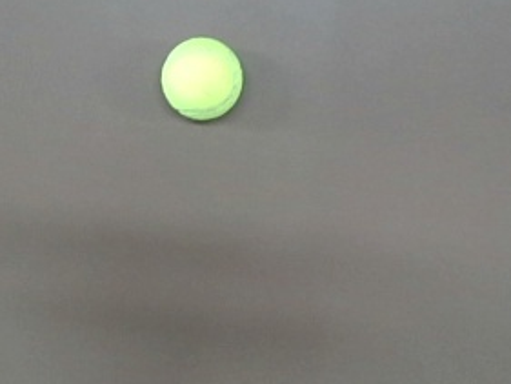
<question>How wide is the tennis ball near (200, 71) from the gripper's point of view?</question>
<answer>around 6.3 centimeters</answer>
